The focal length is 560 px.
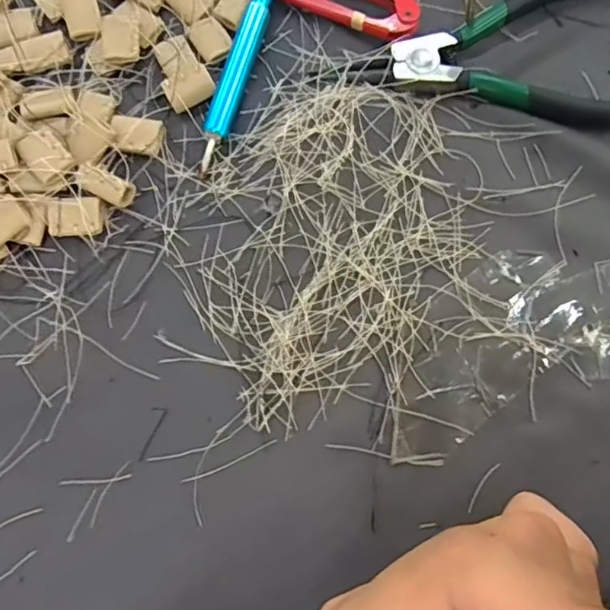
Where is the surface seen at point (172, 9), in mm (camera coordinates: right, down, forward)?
(-57, -127, 239)

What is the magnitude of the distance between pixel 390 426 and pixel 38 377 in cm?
12.8

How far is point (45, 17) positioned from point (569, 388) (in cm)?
26.0

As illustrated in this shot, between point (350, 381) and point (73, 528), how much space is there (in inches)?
4.18

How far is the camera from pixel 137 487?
0.20m

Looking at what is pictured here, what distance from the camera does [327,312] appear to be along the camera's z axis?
21.2 centimetres

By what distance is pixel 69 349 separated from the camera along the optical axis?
0.21 meters

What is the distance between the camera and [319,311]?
21.2 centimetres

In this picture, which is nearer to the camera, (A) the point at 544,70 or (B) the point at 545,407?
(B) the point at 545,407

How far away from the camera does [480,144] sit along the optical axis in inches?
8.81

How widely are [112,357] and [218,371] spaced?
3.9 cm

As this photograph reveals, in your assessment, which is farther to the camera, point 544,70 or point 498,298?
point 544,70

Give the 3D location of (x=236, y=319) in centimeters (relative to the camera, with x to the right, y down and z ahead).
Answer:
(-2.5, 0.5, 21.2)

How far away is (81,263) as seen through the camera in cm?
22.2

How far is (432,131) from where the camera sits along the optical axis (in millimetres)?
226

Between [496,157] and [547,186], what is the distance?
0.02 metres

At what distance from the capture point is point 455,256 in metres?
0.21

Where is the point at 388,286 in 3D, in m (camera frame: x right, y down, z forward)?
(0.032, -0.007, 0.213)

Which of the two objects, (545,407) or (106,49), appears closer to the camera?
(545,407)

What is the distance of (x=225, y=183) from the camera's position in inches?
8.91

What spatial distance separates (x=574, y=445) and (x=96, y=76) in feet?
0.77
